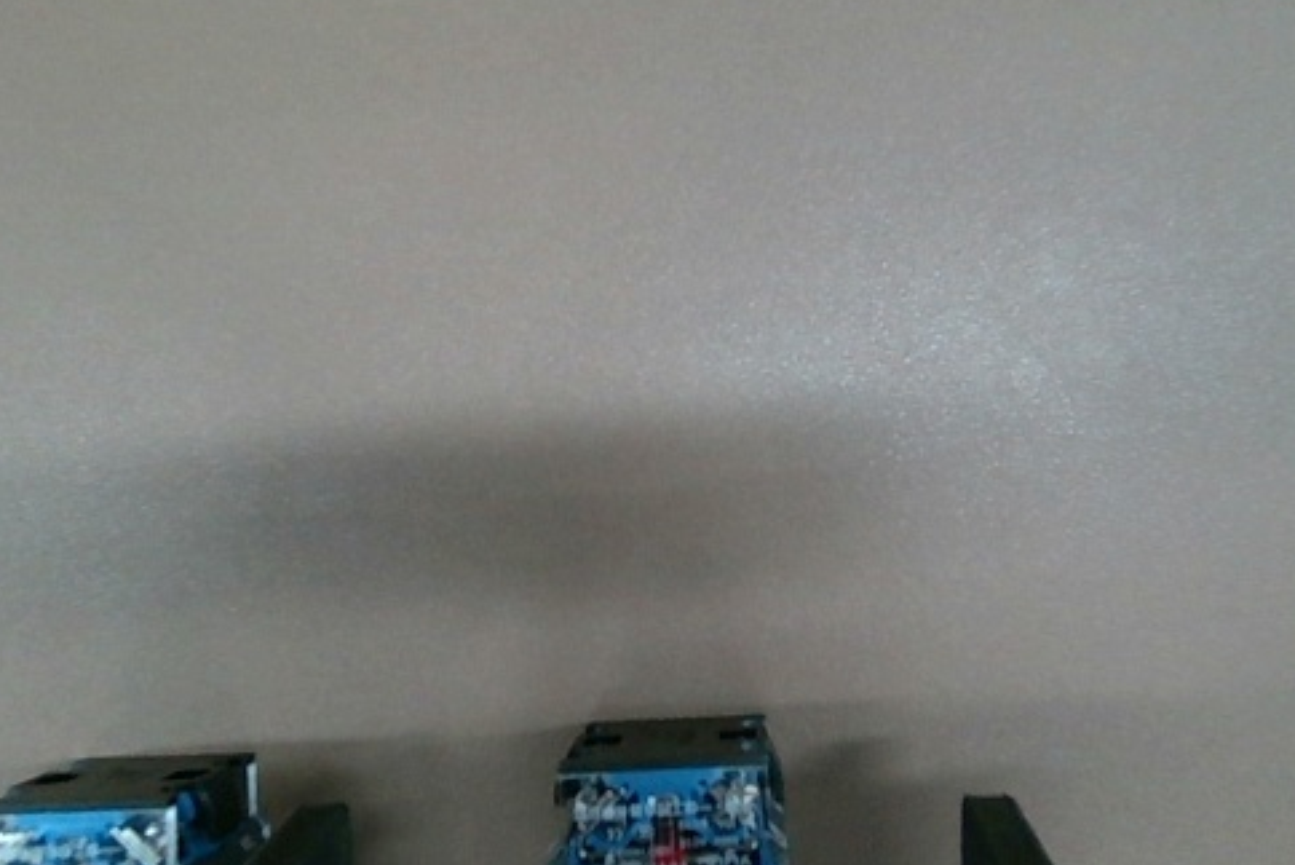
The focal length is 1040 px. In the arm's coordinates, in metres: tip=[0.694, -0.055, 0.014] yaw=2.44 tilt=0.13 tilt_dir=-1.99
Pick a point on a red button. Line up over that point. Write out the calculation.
Red button: pixel (664, 844)
Where the gripper would land: (658, 817)
Offset right in the image ≈ 0.002 m
Offset up in the image ≈ -0.002 m
Image right, in the arm's axes = (cos(yaw), sin(yaw)) = (cos(2.44), sin(2.44)) = (-0.764, 0.645)
Image up, in the arm's axes = (-sin(yaw), cos(yaw)) = (-0.645, -0.764)
Move = offset right * image right + offset up * image up = 0.002 * (-0.764, 0.645) + (-0.002) * (-0.645, -0.764) = (0.000, 0.003) m
Target = tip + move = (0.694, -0.055) + (0.000, 0.003) = (0.694, -0.052) m
Length of the move = sqrt(0.000^2 + 0.003^2) = 0.003 m
Already lined up (within 0.02 m)? 0.003 < 0.02, so yes
